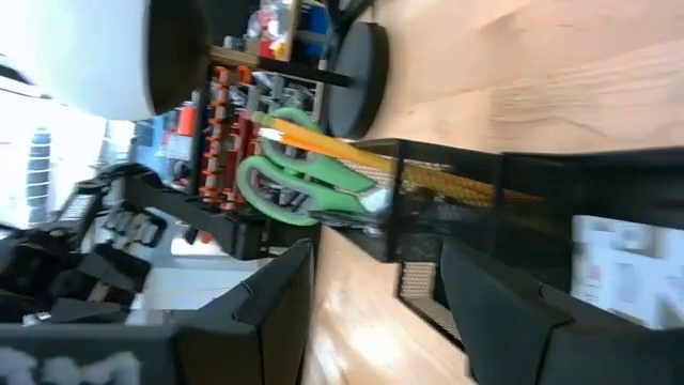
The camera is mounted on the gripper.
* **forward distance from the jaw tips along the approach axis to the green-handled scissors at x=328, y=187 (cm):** 12
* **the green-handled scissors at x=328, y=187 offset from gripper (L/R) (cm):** left by 2
